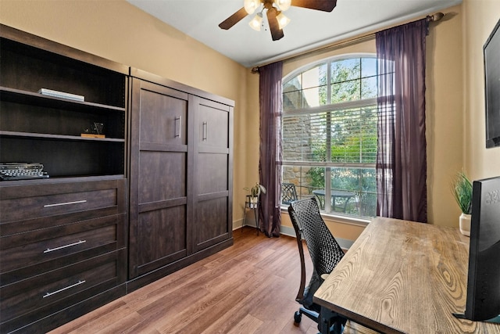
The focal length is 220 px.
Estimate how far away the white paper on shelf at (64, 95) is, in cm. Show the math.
Edge pixels: (38, 90), (85, 99)
Physical size ≈ 35.8 cm
Size in the image = √((85 − 38)² + (99 − 90)²) = 48 px
Distance = focal length × physical size ÷ size in the image = 220 × 35.8 ÷ 48 = 164.1 cm
